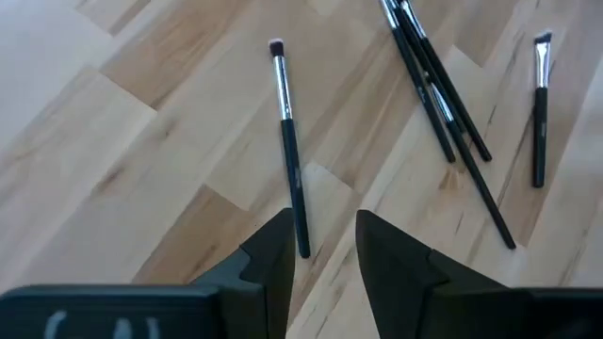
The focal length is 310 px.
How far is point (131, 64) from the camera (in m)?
0.171
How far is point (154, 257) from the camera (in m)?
0.163
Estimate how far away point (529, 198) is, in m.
0.235
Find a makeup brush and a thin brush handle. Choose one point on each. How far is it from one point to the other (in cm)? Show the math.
Makeup brush: pixel (277, 46), depth ≈ 19.3 cm
Thin brush handle: pixel (287, 127), depth ≈ 18.8 cm
Offset across the image ≈ 5.3 cm
Depth offset = 19.3 − 18.8 = 0.5 cm
Total distance = √(offset across the image² + depth offset²) = √(5.3² + 0.5²) = 5.3 cm
